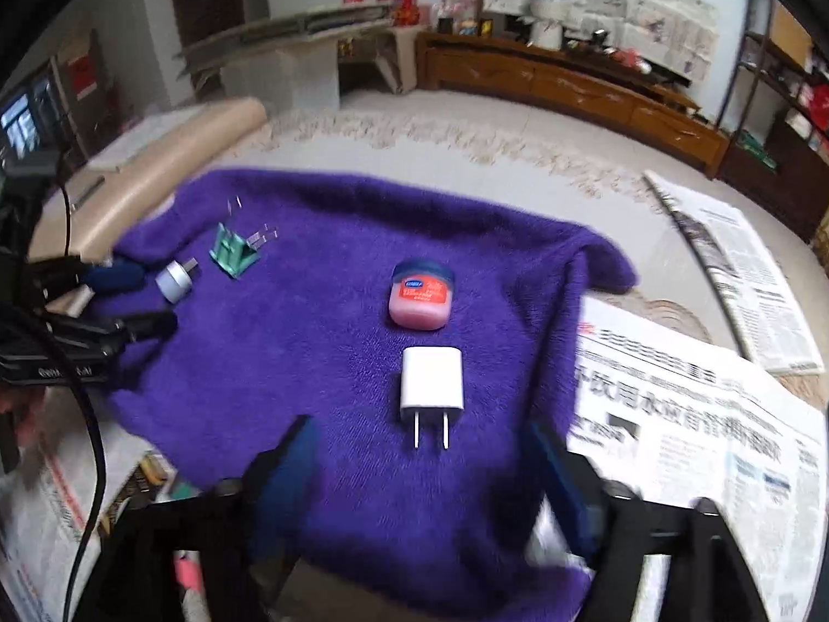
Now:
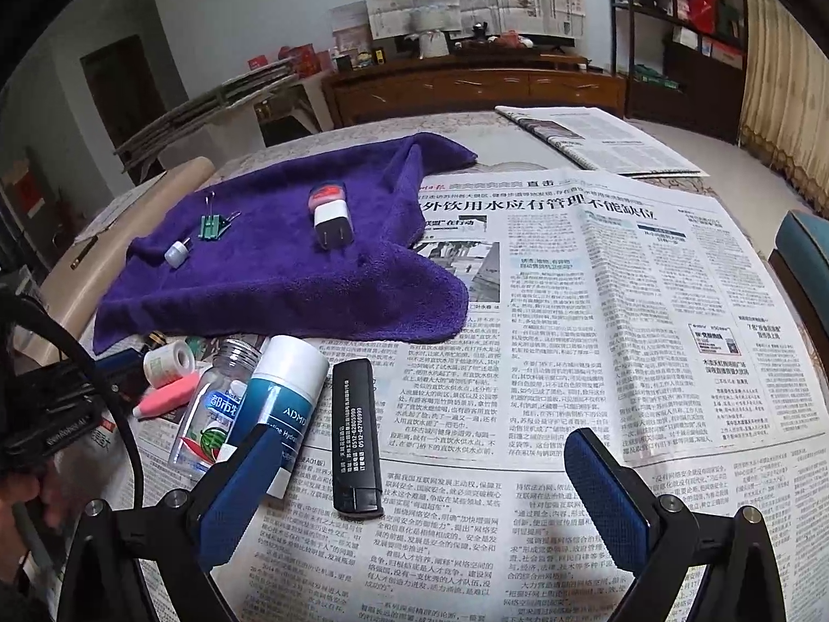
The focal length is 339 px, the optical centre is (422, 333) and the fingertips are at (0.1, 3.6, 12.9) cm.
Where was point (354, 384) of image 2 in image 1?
out of view
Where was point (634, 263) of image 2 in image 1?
[743, 542]
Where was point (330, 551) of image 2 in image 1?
out of view
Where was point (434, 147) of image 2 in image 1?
[600, 258]
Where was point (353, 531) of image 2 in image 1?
out of view
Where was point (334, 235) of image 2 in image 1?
[430, 417]
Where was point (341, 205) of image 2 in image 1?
[455, 367]
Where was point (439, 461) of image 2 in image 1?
out of view
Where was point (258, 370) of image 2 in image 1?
out of view
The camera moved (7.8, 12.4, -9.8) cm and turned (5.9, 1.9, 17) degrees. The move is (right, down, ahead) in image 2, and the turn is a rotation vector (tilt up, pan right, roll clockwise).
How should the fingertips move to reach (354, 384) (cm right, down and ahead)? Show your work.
Match in image 1: out of view, so can't triangulate
Depth: about 16.2 cm
Right of the camera = (x - centre x) * depth / focal length = (354 - 422) * 16.2 / 339 = -3.2 cm
Down from the camera = (y - centre y) * depth / focal length = (384 - 333) * 16.2 / 339 = 2.4 cm
From the fingertips = (right, down, depth) - fingertips = (-3.2, 2.4, 16.2) - (0.1, 3.6, 12.9) = (-3.3, -1.2, 3.3) cm
Between the fingers? no
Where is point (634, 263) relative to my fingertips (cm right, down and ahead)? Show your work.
Match in image 1: (743, 542)
Lens distortion: too large to triangulate
Depth: about 19.7 cm
Right of the camera: about 14.6 cm
Down from the camera: about -4.8 cm
From the fingertips = (right, down, depth) - fingertips = (14.6, -4.8, 19.7) - (0.1, 3.6, 12.9) = (14.5, -8.4, 6.8) cm
Between the fingers? no
